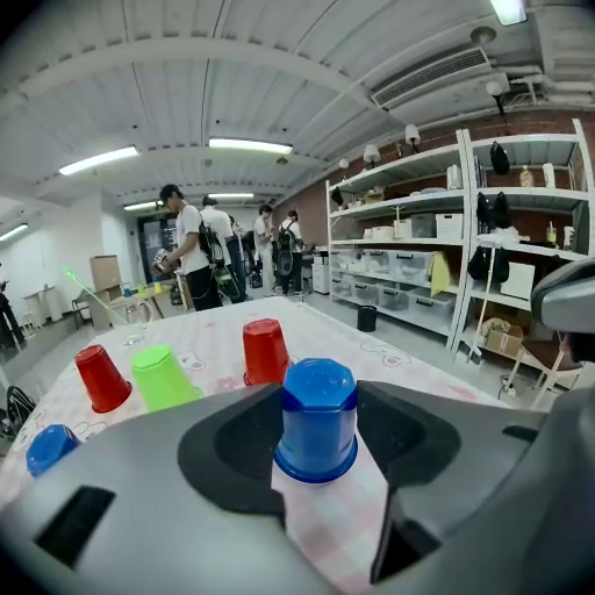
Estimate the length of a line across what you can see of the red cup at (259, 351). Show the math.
True size ≈ 5.1 cm
Edge pixels: (244, 352), (286, 351)
Size in the image = √((286 - 244)² + (352 - 351)²) = 42 px
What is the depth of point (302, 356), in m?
0.28
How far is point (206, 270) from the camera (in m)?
1.42
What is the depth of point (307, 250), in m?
4.00
